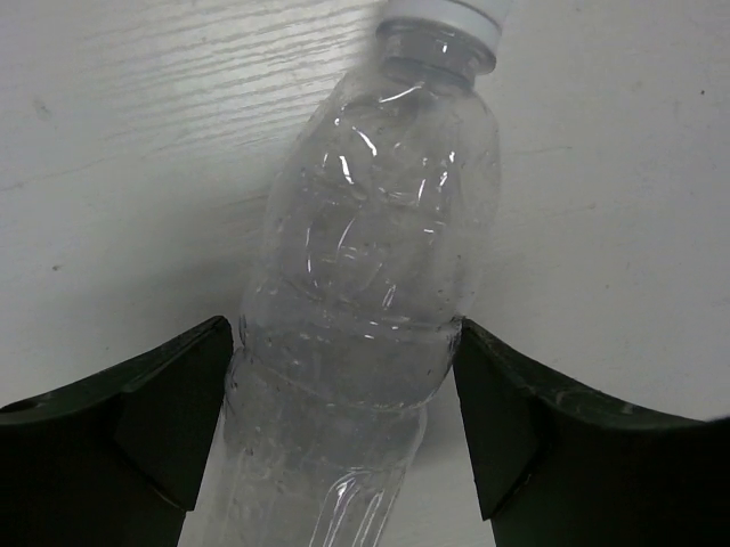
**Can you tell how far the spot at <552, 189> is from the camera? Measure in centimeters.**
about 16.5 cm

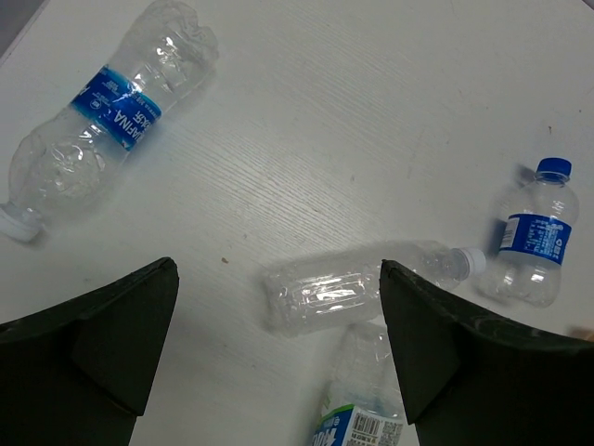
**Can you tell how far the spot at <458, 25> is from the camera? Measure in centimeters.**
about 40.3 cm

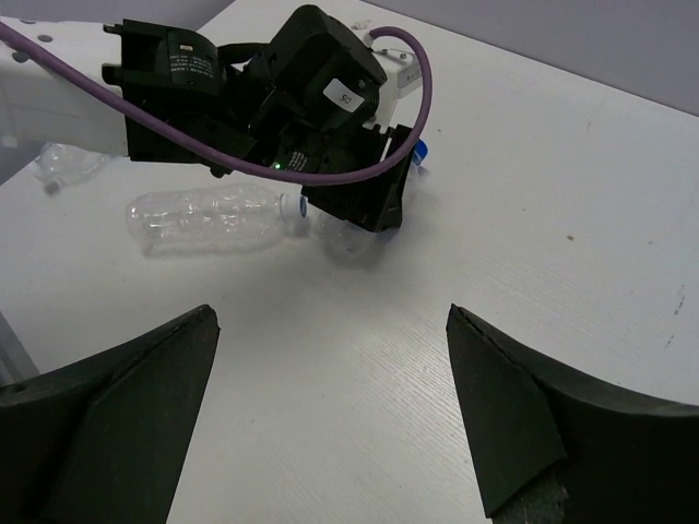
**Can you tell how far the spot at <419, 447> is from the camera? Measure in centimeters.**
about 37.1 cm

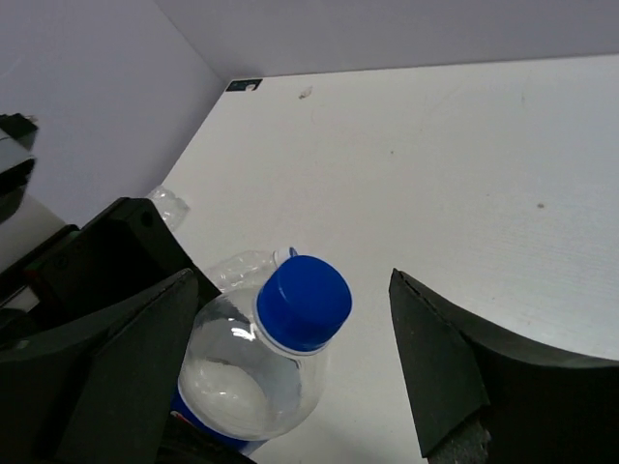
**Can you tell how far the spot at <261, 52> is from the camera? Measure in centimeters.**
about 74.7 cm

